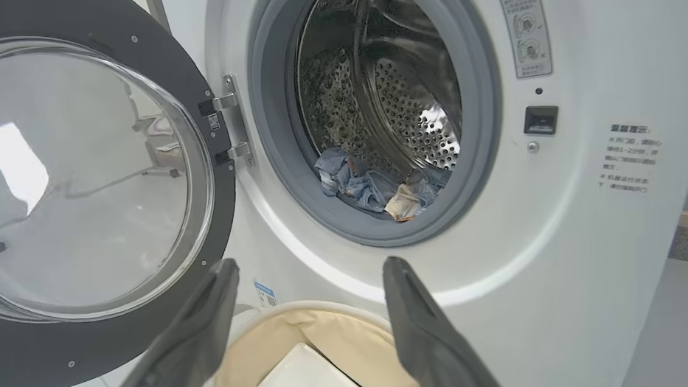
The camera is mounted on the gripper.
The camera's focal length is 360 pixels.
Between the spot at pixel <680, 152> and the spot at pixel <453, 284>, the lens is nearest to the spot at pixel <680, 152>.
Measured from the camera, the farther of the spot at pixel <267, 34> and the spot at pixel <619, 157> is the spot at pixel <267, 34>.
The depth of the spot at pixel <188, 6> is 0.481 m.
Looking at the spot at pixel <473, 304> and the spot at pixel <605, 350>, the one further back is the spot at pixel <473, 304>.
